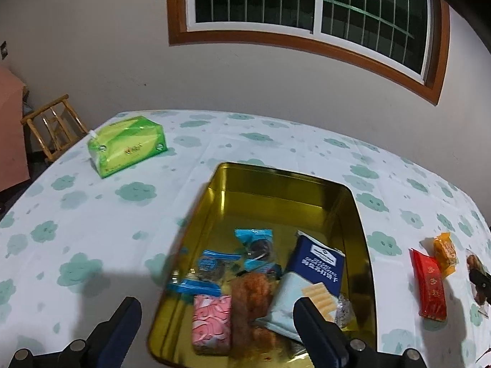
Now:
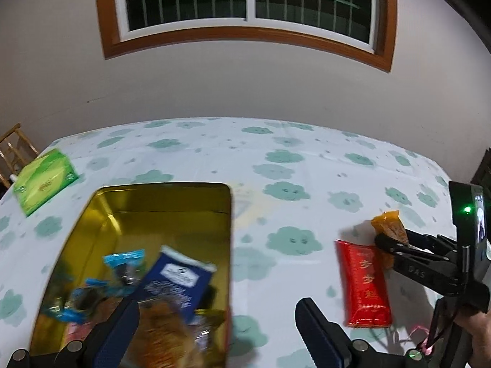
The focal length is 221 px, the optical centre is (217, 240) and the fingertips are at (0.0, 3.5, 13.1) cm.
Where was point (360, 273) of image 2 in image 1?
[428, 276]
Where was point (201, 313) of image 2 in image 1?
[343, 288]
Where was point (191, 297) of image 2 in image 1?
[336, 273]
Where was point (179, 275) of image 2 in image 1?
[324, 255]
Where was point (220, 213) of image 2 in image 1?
[326, 210]
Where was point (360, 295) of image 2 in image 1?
[429, 292]
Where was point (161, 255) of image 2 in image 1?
[301, 237]
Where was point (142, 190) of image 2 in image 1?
[266, 174]
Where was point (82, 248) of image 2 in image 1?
[203, 218]
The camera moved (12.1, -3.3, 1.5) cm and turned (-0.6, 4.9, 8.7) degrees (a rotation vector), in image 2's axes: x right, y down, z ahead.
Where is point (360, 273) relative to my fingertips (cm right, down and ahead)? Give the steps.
Match in image 1: (428, 276)
Lens distortion: too large to triangulate
Depth by eye ≈ 20.5 cm
Right of the camera ≈ 15.8 cm
Down from the camera ≈ 3.6 cm
Offset = (right, down, depth) - fingertips = (15.8, 3.6, 20.5) - (0.0, 3.5, 13.1) = (15.8, 0.1, 7.4) cm
Would closing now pinch that exact spot? no
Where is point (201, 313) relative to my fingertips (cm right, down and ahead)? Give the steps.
Match in image 1: (343, 288)
Lens distortion: too large to triangulate
Depth by eye ≈ 17.3 cm
Right of the camera ≈ -1.3 cm
Down from the camera ≈ 5.9 cm
Offset = (right, down, depth) - fingertips = (-1.3, 5.9, 17.3) - (0.0, 3.5, 13.1) = (-1.3, 2.4, 4.2) cm
Would closing now pinch that exact spot? no
